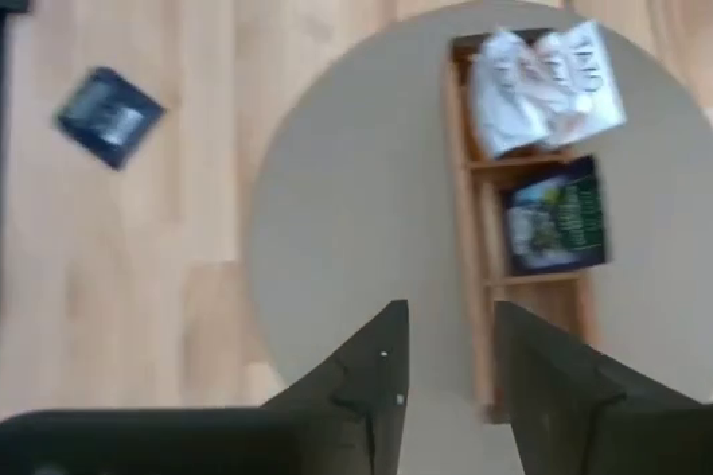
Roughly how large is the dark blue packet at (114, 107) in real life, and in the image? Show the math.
Actual size ~ 6.3 cm
Opposite edges: (85, 147), (131, 85)
Apparent size = sqrt((131 - 85)**2 + (147 - 85)**2) = 77 px
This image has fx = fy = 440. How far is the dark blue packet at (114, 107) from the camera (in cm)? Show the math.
Distance from the camera = focal length * actual size / apparent size = 440 * 6.3 / 77 = 36.0 cm
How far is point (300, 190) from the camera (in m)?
0.343
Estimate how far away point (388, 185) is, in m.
0.341
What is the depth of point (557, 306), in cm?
31.3
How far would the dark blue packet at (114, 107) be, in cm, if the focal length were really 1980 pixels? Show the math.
Distance from the camera = focal length * actual size / apparent size = 1980 * 6.3 / 77 = 162.0 cm
